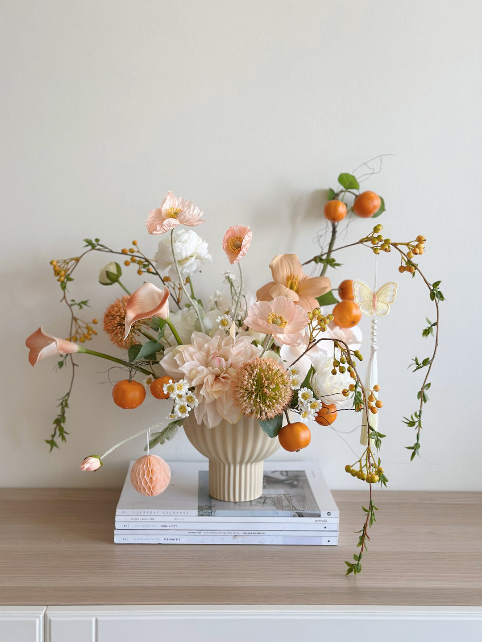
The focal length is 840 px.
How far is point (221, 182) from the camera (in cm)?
119.8
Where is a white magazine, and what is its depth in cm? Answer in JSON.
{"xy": [223, 540], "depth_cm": 107.4}
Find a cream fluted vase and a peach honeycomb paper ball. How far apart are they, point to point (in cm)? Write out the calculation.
Cream fluted vase: at (233, 456), depth: about 108.1 cm
Peach honeycomb paper ball: at (150, 475), depth: about 102.7 cm
Difference across the image: about 10.2 cm
Depth difference = 108.1 - 102.7 = 5.4 cm
Distance = sqrt(difference across the image^2 + depth difference^2) = sqrt(10.2^2 + 5.4^2) = 11.5 cm
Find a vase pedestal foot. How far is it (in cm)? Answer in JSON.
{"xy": [236, 481], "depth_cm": 110.3}
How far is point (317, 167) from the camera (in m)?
1.199
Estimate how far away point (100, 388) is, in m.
1.226
